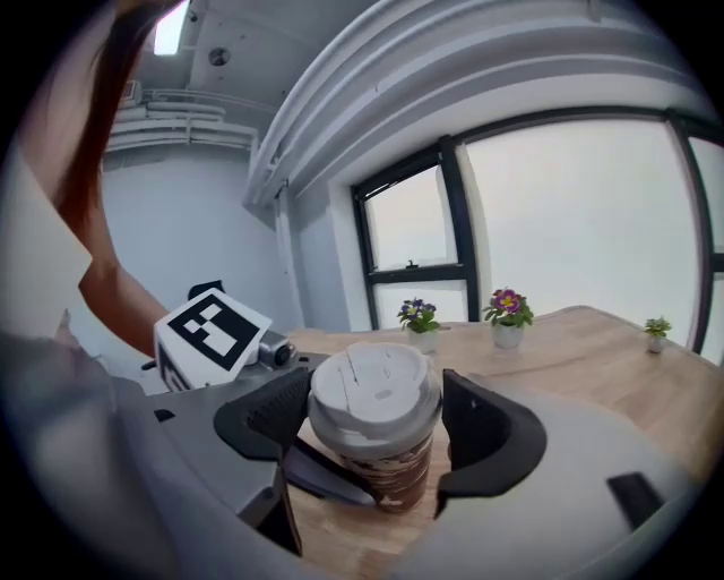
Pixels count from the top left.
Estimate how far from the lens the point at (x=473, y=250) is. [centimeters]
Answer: 92 cm
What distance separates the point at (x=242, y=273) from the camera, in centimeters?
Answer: 166 cm
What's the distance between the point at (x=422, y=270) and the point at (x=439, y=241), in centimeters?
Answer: 24 cm
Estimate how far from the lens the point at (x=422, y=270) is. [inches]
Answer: 48 in
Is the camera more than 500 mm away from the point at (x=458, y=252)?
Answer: yes
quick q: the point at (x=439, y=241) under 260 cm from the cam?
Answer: yes
